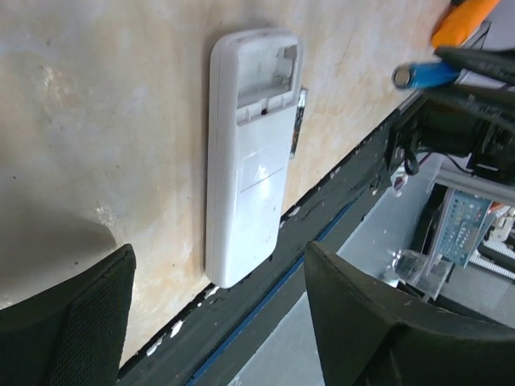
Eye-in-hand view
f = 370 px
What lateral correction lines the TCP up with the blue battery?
Right 7.9 cm

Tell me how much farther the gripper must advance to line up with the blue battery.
5.2 cm

